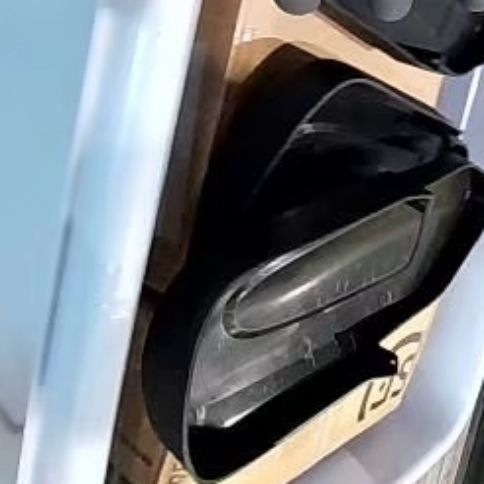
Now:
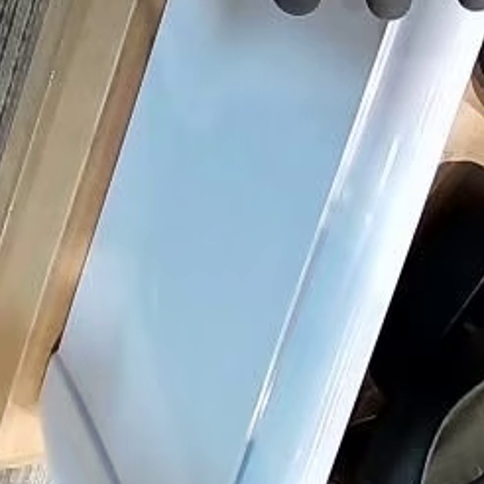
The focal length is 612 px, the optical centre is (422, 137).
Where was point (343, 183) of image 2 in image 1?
[108, 37]
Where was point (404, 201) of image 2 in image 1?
[170, 48]
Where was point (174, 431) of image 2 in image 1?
[20, 317]
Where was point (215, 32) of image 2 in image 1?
out of view
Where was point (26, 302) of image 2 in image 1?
out of view
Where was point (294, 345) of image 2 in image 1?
[87, 189]
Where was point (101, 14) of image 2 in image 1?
out of view
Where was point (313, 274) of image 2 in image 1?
[95, 123]
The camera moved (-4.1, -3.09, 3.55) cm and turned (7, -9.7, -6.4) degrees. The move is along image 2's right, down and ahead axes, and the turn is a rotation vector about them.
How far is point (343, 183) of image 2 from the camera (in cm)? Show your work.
Match in image 1: (108, 37)
Lens distortion: small
With the camera's turn undone = (108, 37) rotated by (-7, 9.7, 6.4) degrees = (241, 91)
Parallax in x = 241 - 343 = -102 px
Pixels from centre = 241 - 422 = -181 px
Depth = (focal length · move right - pixels from centre · move ahead) / parallax = (612 · (-4.1) - (-181) · 3.55) / (-102) = (-2509.2 - (-642.55)) / (-102) = -1866.65 / (-102) = 18.3 cm
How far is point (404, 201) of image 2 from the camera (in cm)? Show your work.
Match in image 1: (170, 48)
Lens distortion: small
With the camera's turn undone = (170, 48) rotated by (-7, 9.7, 6.4) degrees = (293, 106)
Parallax in x = 293 - 404 = -111 px
Pixels from centre = 293 - 422 = -129 px
Depth = (focal length · move right - pixels from centre · move ahead) / parallax = (612 · (-4.1) - (-129) · 3.55) / (-111) = (-2509.2 - (-457.95)) / (-111) = -2051.25 / (-111) = 18.5 cm
